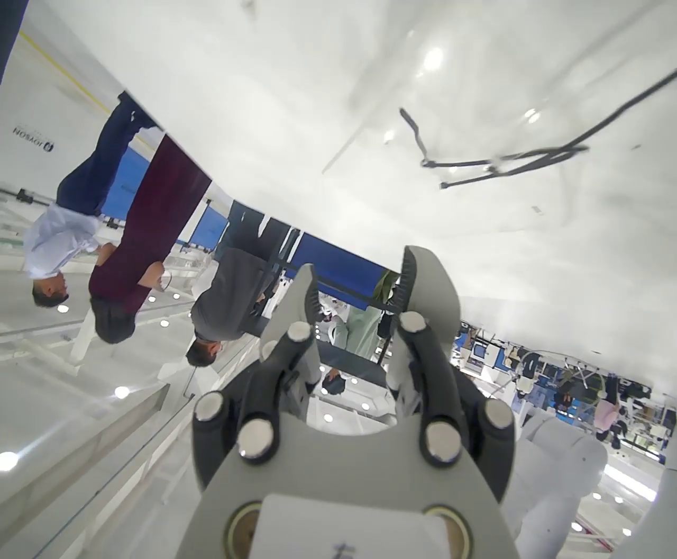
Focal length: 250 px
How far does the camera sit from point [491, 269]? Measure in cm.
31.9 centimeters
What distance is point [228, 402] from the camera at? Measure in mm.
73 millimeters
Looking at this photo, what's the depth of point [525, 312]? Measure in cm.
45.0 centimeters
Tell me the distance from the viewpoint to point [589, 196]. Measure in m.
0.131 meters
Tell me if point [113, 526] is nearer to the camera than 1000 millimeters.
no
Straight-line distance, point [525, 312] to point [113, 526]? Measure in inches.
200.5 inches
